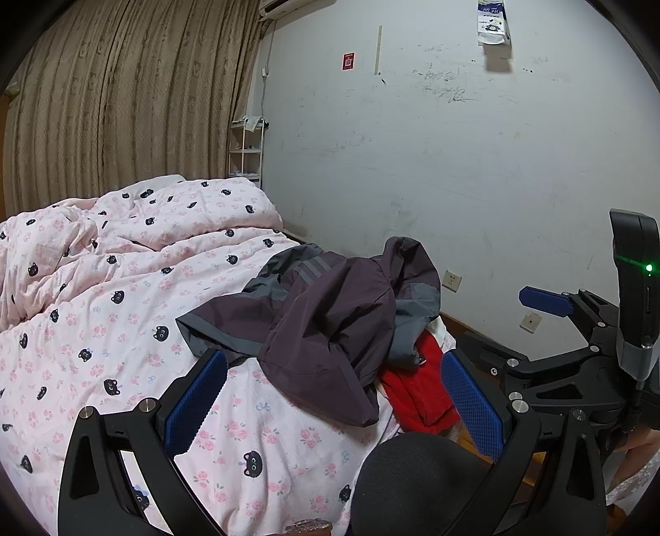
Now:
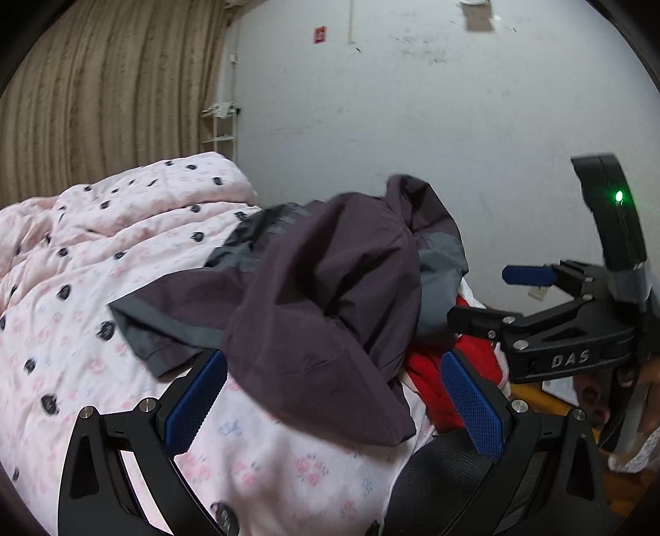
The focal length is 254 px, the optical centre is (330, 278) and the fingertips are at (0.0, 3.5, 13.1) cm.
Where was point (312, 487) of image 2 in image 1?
[310, 449]
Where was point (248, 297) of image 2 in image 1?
[282, 326]
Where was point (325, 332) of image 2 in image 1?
[328, 354]
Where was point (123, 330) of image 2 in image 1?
[186, 338]
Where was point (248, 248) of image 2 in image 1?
[277, 280]
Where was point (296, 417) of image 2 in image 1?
[306, 400]
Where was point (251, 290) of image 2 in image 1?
[284, 322]
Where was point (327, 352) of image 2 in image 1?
[329, 364]
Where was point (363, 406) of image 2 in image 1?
[345, 397]
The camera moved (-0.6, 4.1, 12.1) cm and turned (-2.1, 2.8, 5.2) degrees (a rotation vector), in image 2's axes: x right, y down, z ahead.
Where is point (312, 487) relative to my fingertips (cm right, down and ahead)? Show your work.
Same point in image 1: (310, 449)
Lens distortion: too large to triangulate
Depth ~ 14.8 cm
Right of the camera ~ -1.4 cm
Down from the camera ~ 16.4 cm
From the fingertips = (right, down, depth) - fingertips = (-1.4, 16.4, 14.8) - (0.0, 3.5, 13.1) = (-1.4, 12.9, 1.7) cm
Would the fingertips close on that exact spot? no
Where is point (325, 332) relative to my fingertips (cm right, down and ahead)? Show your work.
Same point in image 1: (328, 354)
Lens distortion: too large to triangulate
Depth ~ 13.5 cm
Right of the camera = (x - centre x) * depth / focal length = (325 - 330) * 13.5 / 254 = -0.3 cm
Down from the camera = (y - centre y) * depth / focal length = (332 - 278) * 13.5 / 254 = 2.9 cm
From the fingertips = (right, down, depth) - fingertips = (-0.3, 2.9, 13.5) - (0.0, 3.5, 13.1) = (-0.3, -0.6, 0.4) cm
Would the fingertips close on that exact spot? maybe
